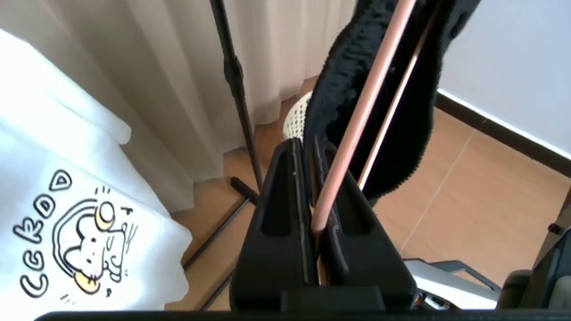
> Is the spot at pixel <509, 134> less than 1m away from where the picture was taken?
No
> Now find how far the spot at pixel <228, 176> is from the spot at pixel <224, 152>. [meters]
Roughly 0.130m.
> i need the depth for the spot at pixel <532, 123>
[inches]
Its depth is about 50.6in.
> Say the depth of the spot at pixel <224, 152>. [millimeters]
It's 1243mm away.
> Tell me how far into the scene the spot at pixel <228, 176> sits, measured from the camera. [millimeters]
It's 1322mm away.
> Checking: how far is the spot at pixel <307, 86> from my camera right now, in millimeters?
Looks like 1509mm.
